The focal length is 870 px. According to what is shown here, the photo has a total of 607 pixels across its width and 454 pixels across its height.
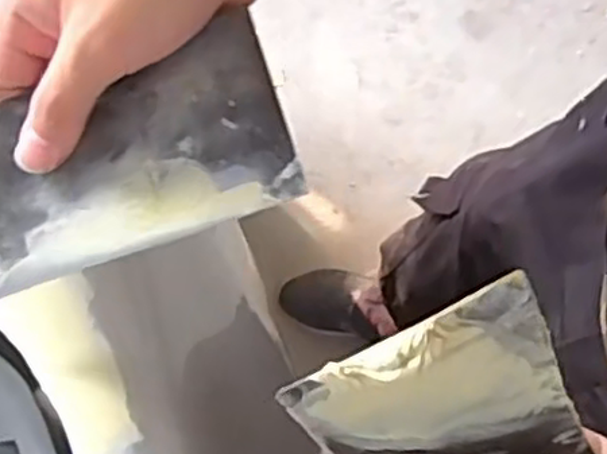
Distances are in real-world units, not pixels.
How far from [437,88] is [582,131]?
88.3 cm

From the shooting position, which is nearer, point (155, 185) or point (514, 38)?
point (155, 185)

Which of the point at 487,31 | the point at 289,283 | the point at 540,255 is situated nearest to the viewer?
the point at 540,255

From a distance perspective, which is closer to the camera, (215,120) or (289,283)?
(215,120)

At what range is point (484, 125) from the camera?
1.471 m

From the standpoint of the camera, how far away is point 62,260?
0.336 m

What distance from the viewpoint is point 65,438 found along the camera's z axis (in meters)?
0.348

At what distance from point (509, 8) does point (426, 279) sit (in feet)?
2.718

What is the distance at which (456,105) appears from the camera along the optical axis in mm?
1469

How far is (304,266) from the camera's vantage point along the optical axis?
1.337 m

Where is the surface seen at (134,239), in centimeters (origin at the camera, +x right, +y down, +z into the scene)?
(-6.5, 0.5, 33.2)

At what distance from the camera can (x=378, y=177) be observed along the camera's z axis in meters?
1.455

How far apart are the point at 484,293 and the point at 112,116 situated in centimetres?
16.4

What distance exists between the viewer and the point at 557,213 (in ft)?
2.049

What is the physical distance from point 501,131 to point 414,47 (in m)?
0.201

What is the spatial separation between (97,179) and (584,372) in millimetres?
364

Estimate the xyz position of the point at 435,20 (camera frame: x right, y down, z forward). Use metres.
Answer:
(0.220, -0.348, 1.498)

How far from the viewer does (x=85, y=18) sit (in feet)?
0.962

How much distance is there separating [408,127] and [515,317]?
1.255 meters

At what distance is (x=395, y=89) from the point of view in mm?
1499

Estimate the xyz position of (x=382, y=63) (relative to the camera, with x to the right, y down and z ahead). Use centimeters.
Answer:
(13.2, -27.6, 149.5)

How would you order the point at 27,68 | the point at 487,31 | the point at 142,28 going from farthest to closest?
the point at 487,31 → the point at 27,68 → the point at 142,28

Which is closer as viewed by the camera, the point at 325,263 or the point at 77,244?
the point at 77,244
